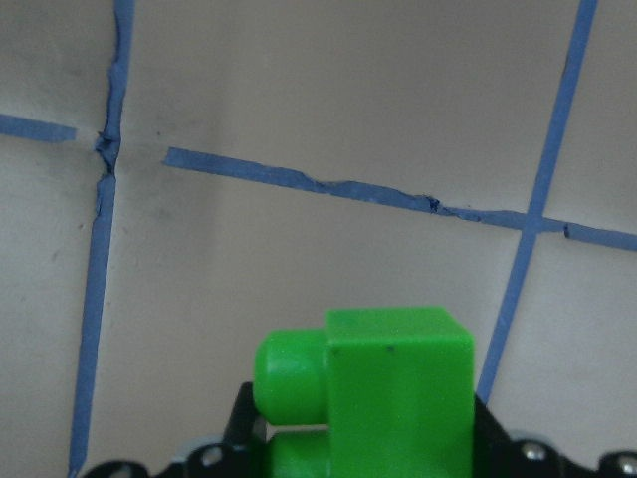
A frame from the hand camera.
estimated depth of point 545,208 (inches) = 11
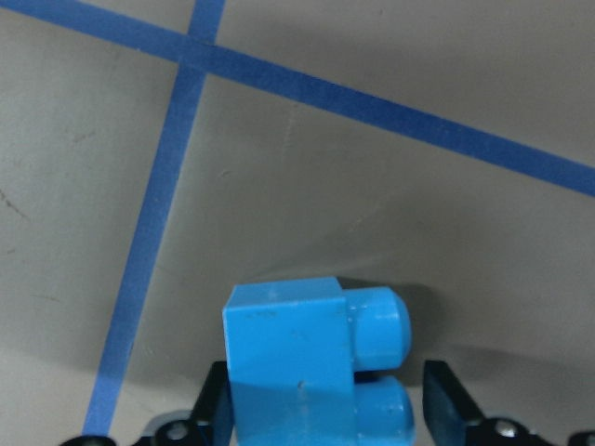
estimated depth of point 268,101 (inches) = 6
